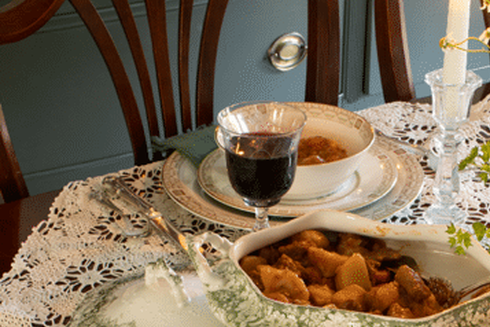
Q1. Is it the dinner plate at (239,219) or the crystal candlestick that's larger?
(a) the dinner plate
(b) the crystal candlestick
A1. (a) the dinner plate

